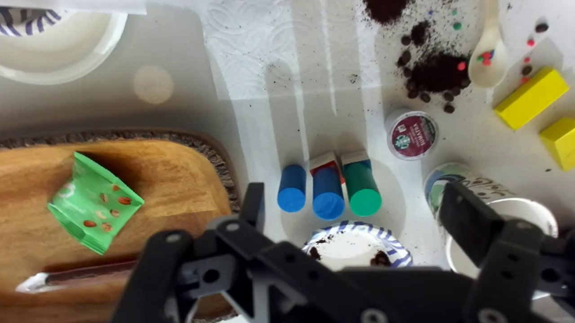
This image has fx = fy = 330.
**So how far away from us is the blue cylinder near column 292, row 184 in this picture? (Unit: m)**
About 0.332 meters

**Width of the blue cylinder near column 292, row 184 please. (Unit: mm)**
About 26 millimeters

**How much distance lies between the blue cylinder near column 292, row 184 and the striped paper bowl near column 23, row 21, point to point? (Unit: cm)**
About 29.3 centimeters

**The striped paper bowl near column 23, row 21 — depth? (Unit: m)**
About 0.305 meters

